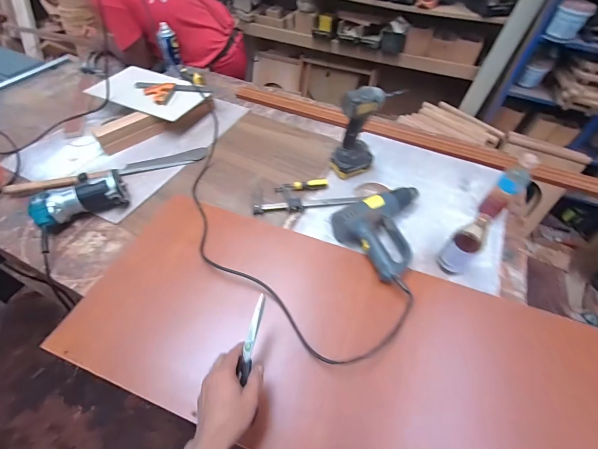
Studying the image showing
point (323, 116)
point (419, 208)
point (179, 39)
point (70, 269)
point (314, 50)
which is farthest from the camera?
point (314, 50)

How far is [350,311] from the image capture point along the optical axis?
24.75 inches

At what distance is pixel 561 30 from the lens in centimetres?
129.8

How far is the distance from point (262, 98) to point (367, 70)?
1167 millimetres

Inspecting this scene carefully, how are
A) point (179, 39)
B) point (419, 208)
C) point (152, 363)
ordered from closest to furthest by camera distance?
point (152, 363), point (419, 208), point (179, 39)

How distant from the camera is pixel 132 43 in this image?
1145 mm

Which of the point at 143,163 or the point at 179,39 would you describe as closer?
the point at 143,163

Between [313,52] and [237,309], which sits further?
[313,52]

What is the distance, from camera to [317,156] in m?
0.943

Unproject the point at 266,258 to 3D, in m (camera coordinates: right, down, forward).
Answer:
(-0.073, 0.076, 0.671)

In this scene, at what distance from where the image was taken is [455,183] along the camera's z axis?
0.894 metres

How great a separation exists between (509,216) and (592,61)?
119.7 centimetres

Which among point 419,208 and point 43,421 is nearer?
point 419,208

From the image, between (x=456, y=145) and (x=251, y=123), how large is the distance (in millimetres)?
692

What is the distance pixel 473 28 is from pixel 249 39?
1389 millimetres

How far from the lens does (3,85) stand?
118.3 centimetres

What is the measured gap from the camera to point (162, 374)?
1.775ft

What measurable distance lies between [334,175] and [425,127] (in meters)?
0.976

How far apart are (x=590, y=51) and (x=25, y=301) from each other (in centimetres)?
289.0

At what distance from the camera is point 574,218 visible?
1.851 metres

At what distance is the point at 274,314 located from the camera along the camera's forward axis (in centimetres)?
58.7

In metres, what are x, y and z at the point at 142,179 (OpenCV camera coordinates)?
(-0.436, -0.125, 0.838)

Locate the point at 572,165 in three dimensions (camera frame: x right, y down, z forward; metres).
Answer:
(1.425, -0.308, 1.561)
